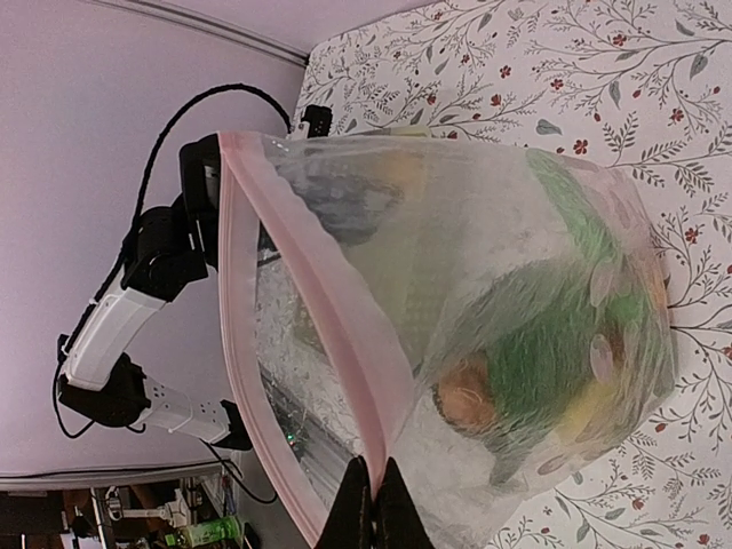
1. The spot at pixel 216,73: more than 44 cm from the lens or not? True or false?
true
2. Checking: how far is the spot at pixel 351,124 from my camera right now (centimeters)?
Roughly 62.6 cm from the viewpoint.
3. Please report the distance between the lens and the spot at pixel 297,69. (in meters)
Depth: 0.824 m.
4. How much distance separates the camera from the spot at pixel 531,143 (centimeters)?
Somewhere near 38.4 cm.
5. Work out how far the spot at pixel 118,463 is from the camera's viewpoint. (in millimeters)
It's roughly 714 mm from the lens.
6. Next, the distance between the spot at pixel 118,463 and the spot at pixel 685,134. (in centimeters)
I get 114.6 cm.
